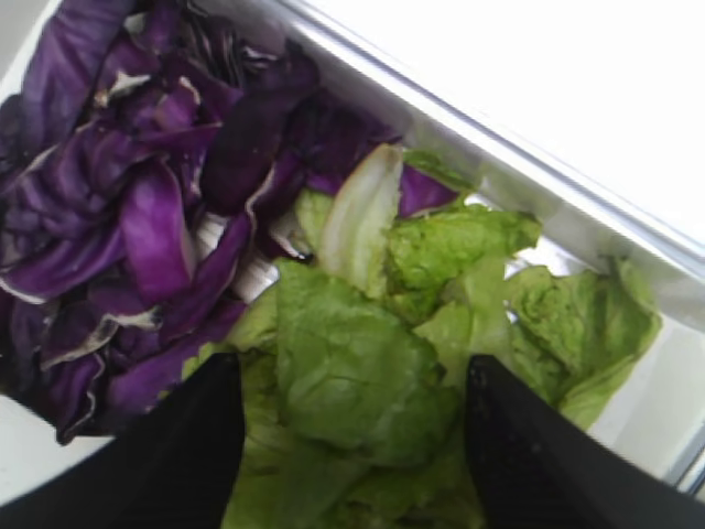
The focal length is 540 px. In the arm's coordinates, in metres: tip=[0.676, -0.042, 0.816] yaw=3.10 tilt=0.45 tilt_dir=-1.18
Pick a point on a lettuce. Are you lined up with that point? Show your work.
Lettuce: at (358, 369)
Spot straight below the gripper: (354, 396)
Error right in the image ≈ 0.000 m
Error up in the image ≈ 0.006 m
Image right, in the arm's axes = (cos(yaw), sin(yaw)) = (cos(3.10), sin(3.10)) = (-0.999, 0.042)
Image up, in the arm's axes = (-sin(yaw), cos(yaw)) = (-0.042, -0.999)
Move = error right × image right + error up × image up = 0.000 × (-0.999, 0.042) + 0.006 × (-0.042, -0.999) = (0.000, -0.006) m
Goal = tip + move = (0.676, -0.042) + (0.000, -0.006) = (0.676, -0.048) m
Distance to move = √(0.000² + (-0.006)²) = 0.006 m
Lined up (within 0.02 m)? 0.006 < 0.02, so yes
